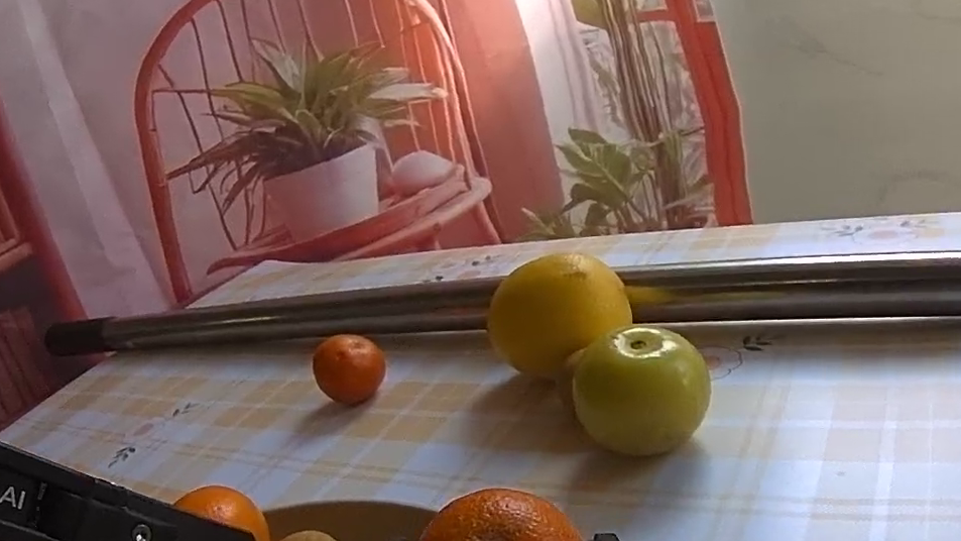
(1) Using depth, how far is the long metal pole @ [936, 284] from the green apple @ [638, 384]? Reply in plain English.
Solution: roughly 0.144 meters
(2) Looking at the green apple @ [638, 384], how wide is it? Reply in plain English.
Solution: My estimate is 0.048 meters.
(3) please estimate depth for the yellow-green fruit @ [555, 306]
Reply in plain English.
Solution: It's 0.306 meters away.
